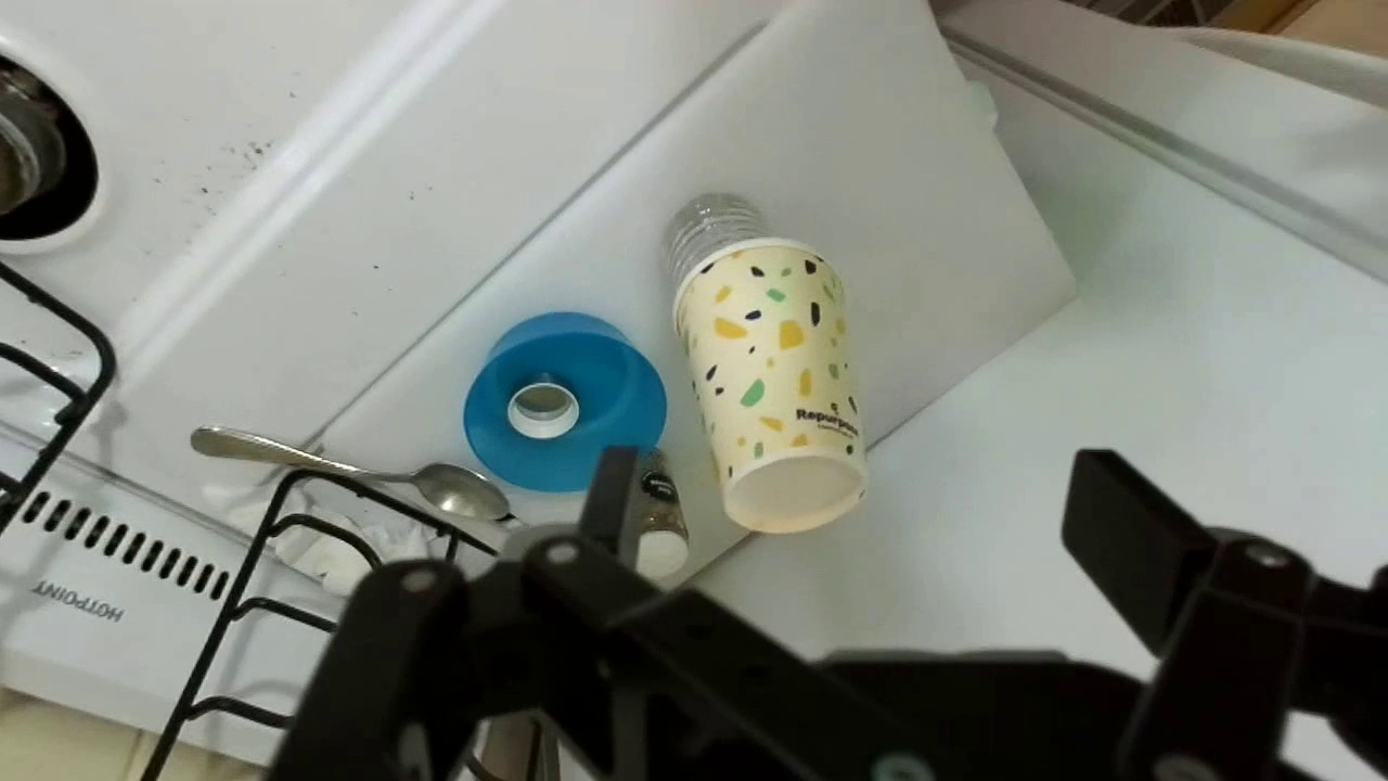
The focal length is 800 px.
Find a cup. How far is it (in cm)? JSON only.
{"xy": [776, 375], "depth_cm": 33.0}
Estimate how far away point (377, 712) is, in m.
0.084
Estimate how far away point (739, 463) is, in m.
0.320
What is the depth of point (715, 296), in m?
0.365
